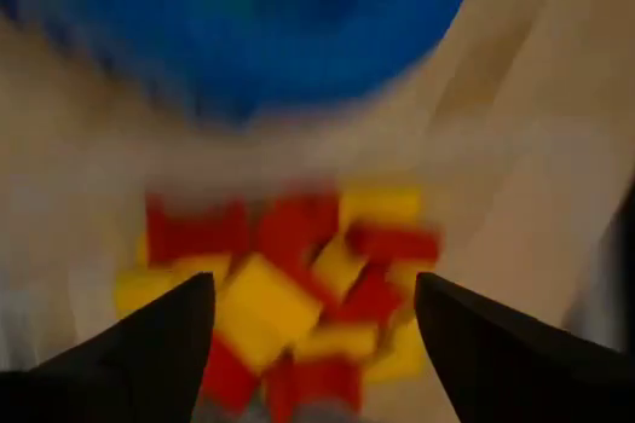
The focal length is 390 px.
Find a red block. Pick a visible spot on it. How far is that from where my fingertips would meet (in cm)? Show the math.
Where the fingertips would meet: at (319, 289), depth ≈ 11.0 cm
Red block: at (386, 243), depth ≈ 26.7 cm
Ahead = object depth - fingertip depth = 26.7 - 11.0 = 15.7 cm
Right of the fingertips ≈ 6.0 cm
Down from the fingertips ≈ -0.4 cm
Straight-line distance = sqrt(ahead^2 + right^2 + down^2) = sqrt(15.7^2 + 6.0^2 + (-0.4)^2) = 16.8 cm
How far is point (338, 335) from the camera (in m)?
0.278
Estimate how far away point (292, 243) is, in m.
0.267
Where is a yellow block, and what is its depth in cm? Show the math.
Pixel: (348, 340)
Opposite edges: (300, 342), (376, 342)
Apparent span = 376 - 300 = 76 px
Physical span ≈ 5.7 cm
Depth = focal length * physical span / apparent span = 390 * 5.7 / 76 = 29.2 cm
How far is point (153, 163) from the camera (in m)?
0.275
